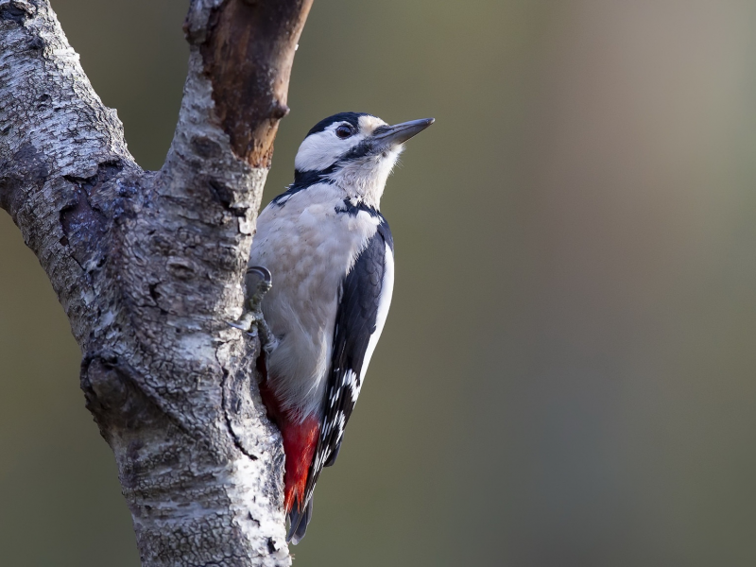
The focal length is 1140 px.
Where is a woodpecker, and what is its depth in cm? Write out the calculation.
Position in the image: (327, 290)
Edges: (289, 540), (350, 112)
Size in the image = √((350 − 289)² + (540 − 112)²) = 432 px
Real size ≈ 20.5 cm
Depth = focal length × real size / size in the image = 1140 × 20.5 / 432 = 54.1 cm
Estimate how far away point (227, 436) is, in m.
0.436
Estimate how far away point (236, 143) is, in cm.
40.5
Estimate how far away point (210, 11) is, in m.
0.386
